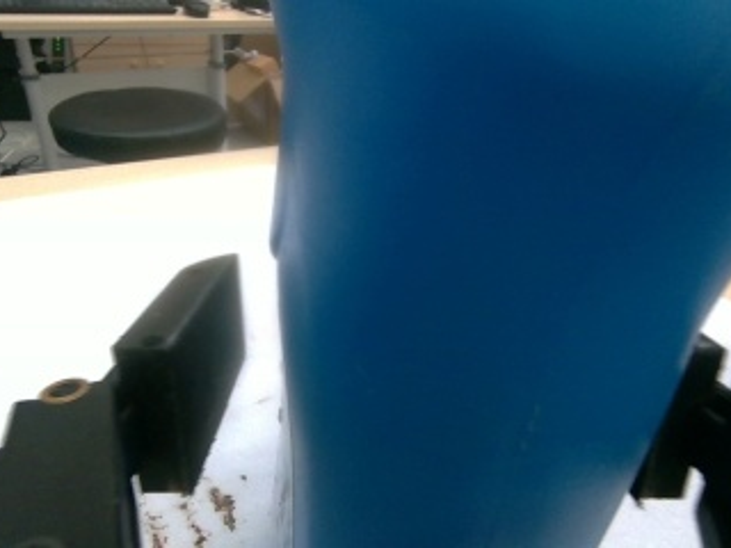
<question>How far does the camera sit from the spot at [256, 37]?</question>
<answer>2.05 meters from the camera.</answer>
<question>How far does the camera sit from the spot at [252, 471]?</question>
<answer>0.17 meters from the camera.</answer>
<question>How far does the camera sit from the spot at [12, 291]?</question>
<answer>0.24 meters from the camera.</answer>
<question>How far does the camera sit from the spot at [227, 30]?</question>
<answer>1.24 meters from the camera.</answer>
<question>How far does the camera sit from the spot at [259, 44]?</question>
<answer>2.07 meters from the camera.</answer>
